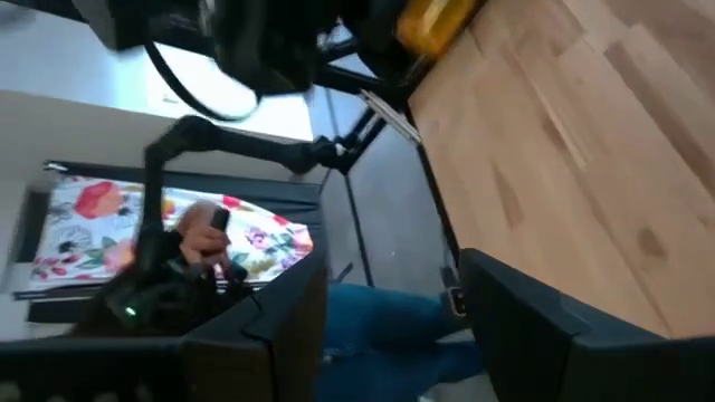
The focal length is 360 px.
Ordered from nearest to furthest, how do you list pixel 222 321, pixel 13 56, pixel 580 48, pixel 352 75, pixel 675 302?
pixel 222 321 → pixel 675 302 → pixel 580 48 → pixel 352 75 → pixel 13 56

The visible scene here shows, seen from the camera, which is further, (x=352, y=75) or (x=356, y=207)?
(x=356, y=207)

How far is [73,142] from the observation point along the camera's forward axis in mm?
2180

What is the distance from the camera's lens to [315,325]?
0.09 meters

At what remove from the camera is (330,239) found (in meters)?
2.68

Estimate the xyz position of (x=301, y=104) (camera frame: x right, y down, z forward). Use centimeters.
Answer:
(-60.3, -92.0, 343.6)

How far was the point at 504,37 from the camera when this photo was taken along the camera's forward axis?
1.826 ft

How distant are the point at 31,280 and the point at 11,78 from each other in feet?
3.80

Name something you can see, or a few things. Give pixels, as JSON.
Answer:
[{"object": "person", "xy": [369, 335]}]

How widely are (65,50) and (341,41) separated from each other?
8.314ft

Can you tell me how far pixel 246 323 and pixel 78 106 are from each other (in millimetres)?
2692

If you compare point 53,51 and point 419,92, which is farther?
point 53,51

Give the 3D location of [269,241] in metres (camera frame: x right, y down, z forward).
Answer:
(-0.610, 0.260, 2.332)

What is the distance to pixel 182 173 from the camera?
2.31 metres

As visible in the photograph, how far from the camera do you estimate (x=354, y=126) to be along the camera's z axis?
0.89m

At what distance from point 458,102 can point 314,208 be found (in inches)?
85.91

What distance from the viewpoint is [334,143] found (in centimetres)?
89.7

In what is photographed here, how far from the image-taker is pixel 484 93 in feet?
1.92
